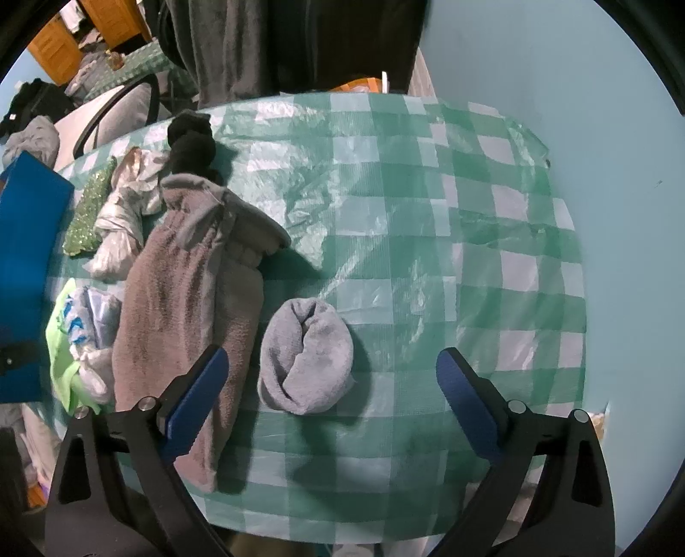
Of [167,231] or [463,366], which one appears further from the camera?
[167,231]

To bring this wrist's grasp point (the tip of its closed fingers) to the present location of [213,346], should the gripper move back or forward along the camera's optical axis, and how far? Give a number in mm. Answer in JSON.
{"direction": "back", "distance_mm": 29}

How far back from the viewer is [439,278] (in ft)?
0.55

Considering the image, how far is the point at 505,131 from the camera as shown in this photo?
190 mm

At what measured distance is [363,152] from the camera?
0.626 feet

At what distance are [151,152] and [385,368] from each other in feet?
0.90

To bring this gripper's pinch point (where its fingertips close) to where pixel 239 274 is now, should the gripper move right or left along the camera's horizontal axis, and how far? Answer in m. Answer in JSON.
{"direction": "left", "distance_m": 0.051}

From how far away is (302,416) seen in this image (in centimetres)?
15.2

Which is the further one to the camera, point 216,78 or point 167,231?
point 216,78

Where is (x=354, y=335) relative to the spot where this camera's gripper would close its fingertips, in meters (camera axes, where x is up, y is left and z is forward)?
(0.001, -0.013, 0.033)

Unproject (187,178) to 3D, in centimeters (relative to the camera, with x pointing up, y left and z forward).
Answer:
(5.3, 7.8, 12.0)

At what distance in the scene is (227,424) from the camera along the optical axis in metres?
0.14

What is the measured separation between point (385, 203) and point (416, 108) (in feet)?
0.37

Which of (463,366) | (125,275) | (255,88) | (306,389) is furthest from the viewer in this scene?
(255,88)

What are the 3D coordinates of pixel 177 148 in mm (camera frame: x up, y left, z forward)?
(101, 121, 164)

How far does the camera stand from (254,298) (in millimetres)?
147

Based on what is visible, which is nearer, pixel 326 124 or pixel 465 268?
pixel 465 268

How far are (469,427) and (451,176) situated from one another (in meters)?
0.18

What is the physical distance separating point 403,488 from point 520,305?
0.508ft

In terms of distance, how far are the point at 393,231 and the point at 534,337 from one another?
0.13 meters

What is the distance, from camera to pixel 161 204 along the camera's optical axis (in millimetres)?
187

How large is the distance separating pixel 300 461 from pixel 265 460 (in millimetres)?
25

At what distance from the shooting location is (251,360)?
16.0 cm

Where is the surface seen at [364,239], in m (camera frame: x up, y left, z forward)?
(0.026, -0.022, 0.175)

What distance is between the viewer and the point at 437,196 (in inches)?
7.07

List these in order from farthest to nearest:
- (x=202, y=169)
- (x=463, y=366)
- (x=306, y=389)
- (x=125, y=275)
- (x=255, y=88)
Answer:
(x=255, y=88), (x=202, y=169), (x=125, y=275), (x=306, y=389), (x=463, y=366)

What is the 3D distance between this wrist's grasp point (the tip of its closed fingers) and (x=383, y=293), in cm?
5.6
